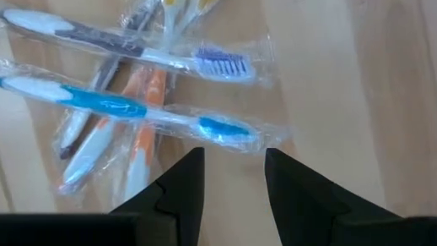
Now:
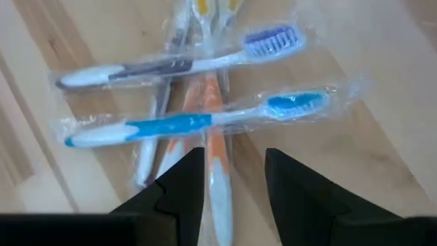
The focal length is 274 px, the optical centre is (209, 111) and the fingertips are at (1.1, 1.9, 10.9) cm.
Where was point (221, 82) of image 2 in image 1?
[169, 78]
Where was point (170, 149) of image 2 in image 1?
[100, 126]
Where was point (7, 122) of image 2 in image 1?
out of view
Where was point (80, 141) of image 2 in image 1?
[11, 86]
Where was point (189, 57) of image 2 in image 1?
[142, 44]
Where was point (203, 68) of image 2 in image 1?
[154, 59]
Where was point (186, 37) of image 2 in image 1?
[146, 21]
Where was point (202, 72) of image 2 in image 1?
[152, 62]
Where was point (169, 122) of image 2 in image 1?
[105, 100]
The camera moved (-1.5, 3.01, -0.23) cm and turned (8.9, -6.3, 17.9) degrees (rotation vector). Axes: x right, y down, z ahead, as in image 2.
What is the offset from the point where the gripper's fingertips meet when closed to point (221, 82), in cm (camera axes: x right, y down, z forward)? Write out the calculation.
Match in image 1: (169, 78)
Lens distortion: small
Without the rotation = (169, 78) rotated by (-8.9, 6.3, -17.9) degrees = (198, 129)
Shift in y = 129 - 82 = 47 px
Pixels from centre = 129 - 111 = 18 px
Depth = (focal length × move down - pixels from centre × move ahead) / shift = (274 × 3.01 - 18 × (-0.23)) / 47 = (824.74 - (-4.14)) / 47 = 828.88 / 47 = 17.6 cm
Right of the camera = (x - centre x) × depth / focal length = (221 - 209) × 17.6 / 274 = 0.8 cm
Down from the camera = (y - centre y) × depth / focal length = (82 - 111) × 17.6 / 274 = -1.9 cm
Offset = (right, down, depth) - fingertips = (0.8, -1.9, 17.6) - (1.1, 1.9, 10.9) = (-0.3, -3.8, 6.7) cm
Between the fingers? no
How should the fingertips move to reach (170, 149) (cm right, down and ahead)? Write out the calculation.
Match in image 1: (100, 126)
Lens distortion: small
Without the rotation = (100, 126) rotated by (-8.9, 6.3, -17.9) degrees = (147, 196)
Shift in y = 196 - 149 = 47 px
Pixels from centre = 196 - 111 = 85 px
Depth = (focal length × move down - pixels from centre × move ahead) / shift = (274 × 3.01 - 85 × (-0.23)) / 47 = (824.74 - (-19.55)) / 47 = 844.29 / 47 = 18.0 cm
Right of the camera = (x - centre x) × depth / focal length = (170 - 209) × 18.0 / 274 = -2.6 cm
Down from the camera = (y - centre y) × depth / focal length = (149 - 111) × 18.0 / 274 = 2.5 cm
Offset = (right, down, depth) - fingertips = (-2.6, 2.5, 18.0) - (1.1, 1.9, 10.9) = (-3.7, 0.6, 7.1) cm
Between the fingers? no
